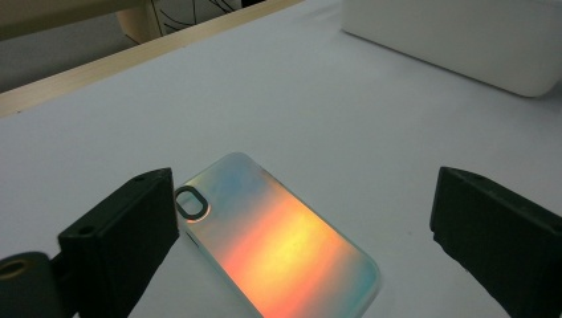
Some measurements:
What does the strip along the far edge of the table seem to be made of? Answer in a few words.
Light-coloured wood
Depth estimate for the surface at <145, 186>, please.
3.1 inches
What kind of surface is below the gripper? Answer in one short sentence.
It is a plain, pale tabletop.
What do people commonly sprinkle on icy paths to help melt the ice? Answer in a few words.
Salt or grit salt
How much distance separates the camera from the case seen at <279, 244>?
7.7 inches
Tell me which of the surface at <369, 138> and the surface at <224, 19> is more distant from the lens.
the surface at <224, 19>
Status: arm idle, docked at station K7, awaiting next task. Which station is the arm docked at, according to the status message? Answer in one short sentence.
The arm is docked at station K7.
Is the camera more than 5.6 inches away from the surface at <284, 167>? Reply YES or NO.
YES
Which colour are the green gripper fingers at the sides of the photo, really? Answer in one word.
Black
